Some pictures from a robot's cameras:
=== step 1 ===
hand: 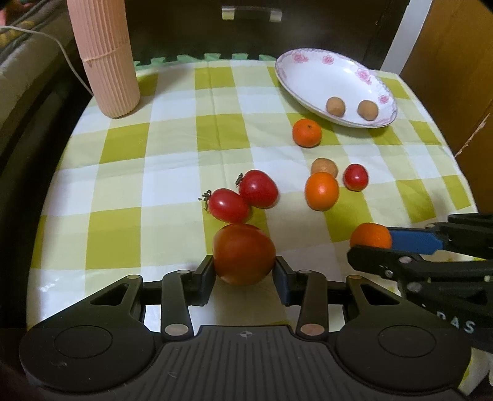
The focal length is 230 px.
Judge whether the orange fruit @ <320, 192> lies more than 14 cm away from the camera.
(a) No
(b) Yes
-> (b)
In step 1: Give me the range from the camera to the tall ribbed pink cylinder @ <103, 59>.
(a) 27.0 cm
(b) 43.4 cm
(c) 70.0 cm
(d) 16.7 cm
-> (d)
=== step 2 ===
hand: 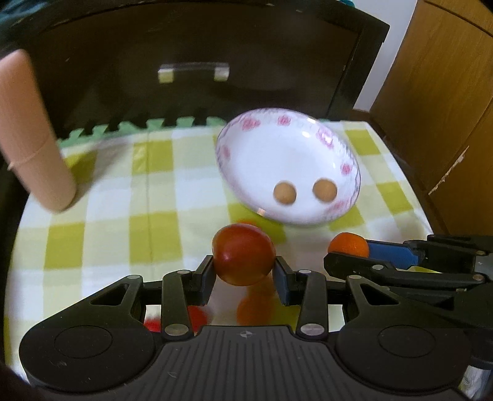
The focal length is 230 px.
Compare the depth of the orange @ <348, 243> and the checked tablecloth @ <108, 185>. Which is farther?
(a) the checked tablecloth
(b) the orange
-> (a)
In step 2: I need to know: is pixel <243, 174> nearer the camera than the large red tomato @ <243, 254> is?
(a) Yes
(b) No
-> (b)
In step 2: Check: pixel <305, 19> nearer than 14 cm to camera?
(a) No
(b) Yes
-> (a)
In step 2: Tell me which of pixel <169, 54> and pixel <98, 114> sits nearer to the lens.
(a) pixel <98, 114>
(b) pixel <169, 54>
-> (b)
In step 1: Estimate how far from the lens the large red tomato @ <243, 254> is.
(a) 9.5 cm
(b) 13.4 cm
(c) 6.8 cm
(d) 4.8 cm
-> (b)
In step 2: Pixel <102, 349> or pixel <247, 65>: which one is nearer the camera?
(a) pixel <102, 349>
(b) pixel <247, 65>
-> (a)
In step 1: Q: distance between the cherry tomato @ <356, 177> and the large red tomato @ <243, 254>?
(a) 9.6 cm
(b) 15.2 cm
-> (b)
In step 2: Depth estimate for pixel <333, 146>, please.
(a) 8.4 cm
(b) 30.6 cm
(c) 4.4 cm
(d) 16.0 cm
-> (b)
